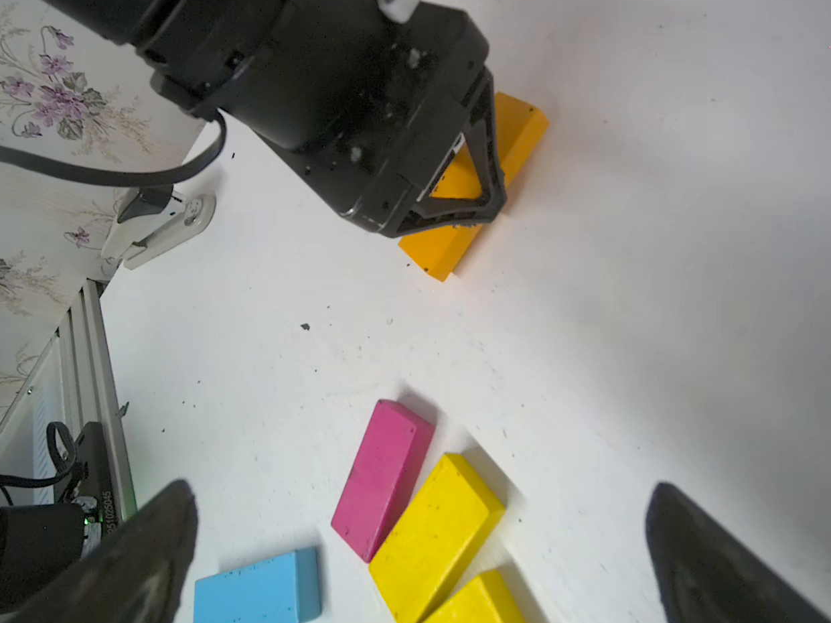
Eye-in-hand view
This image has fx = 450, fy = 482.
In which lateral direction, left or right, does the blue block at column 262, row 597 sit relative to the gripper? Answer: Left
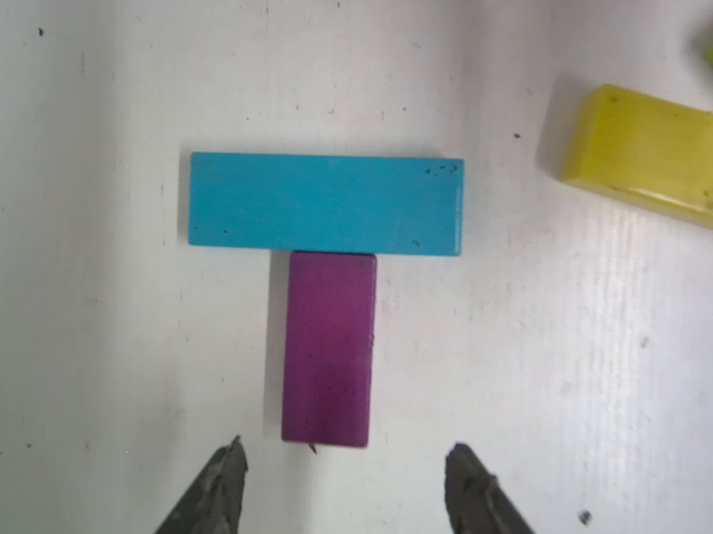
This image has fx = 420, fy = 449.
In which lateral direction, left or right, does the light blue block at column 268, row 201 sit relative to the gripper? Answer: Left
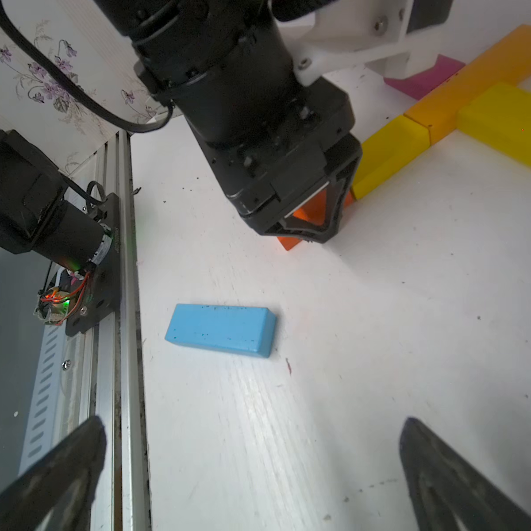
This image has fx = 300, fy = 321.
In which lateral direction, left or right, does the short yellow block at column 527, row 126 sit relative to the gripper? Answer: Right
